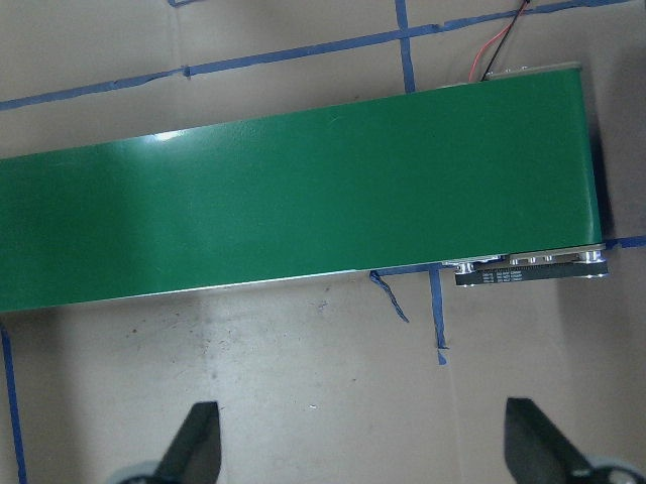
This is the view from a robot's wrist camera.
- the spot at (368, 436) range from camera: 48.8 cm
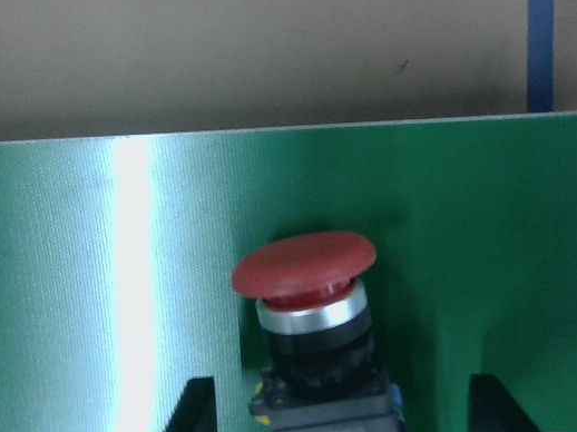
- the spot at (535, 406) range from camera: 15.6 cm
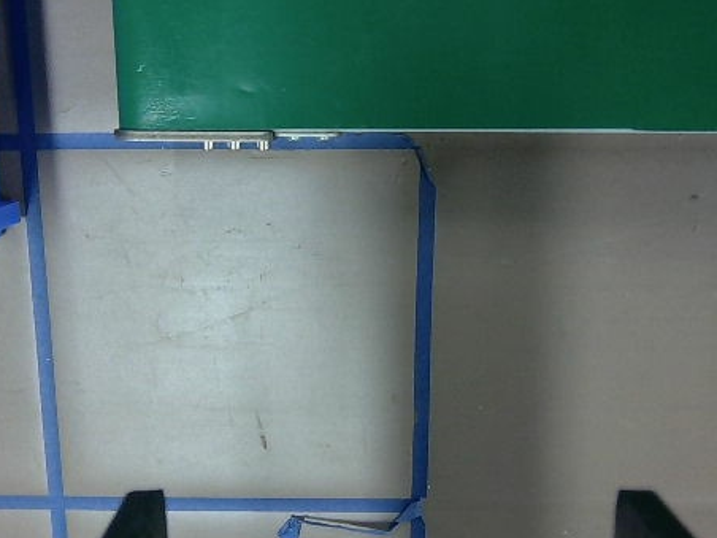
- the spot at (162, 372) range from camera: 46.9 cm
